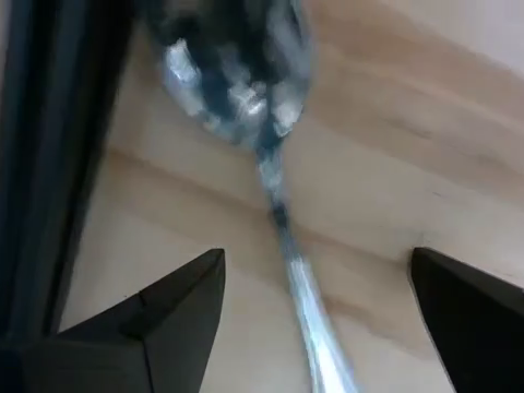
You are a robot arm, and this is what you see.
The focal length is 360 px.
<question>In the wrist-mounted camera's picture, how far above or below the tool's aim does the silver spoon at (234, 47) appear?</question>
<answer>Offset is 6.1 centimetres up.</answer>
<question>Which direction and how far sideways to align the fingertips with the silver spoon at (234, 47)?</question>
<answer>Should be 2.4 centimetres left.</answer>
